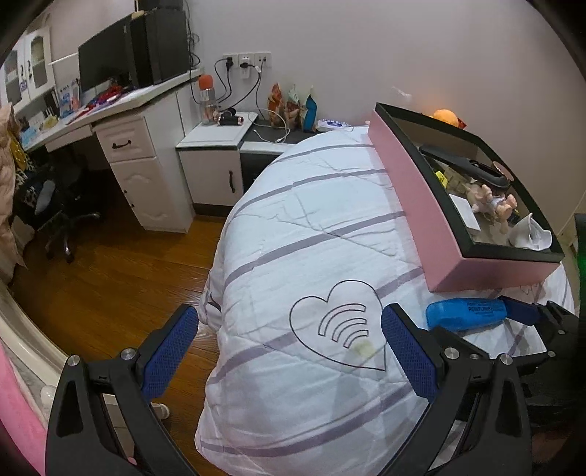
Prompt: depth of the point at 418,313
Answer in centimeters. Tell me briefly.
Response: Somewhere near 14.0 cm.

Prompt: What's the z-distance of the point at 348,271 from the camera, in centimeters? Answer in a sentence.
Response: The depth is 16.1 cm.

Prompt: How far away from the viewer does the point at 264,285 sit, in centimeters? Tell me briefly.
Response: About 15.2 cm from the camera.

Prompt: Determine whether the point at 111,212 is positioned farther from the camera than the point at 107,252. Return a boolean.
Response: true

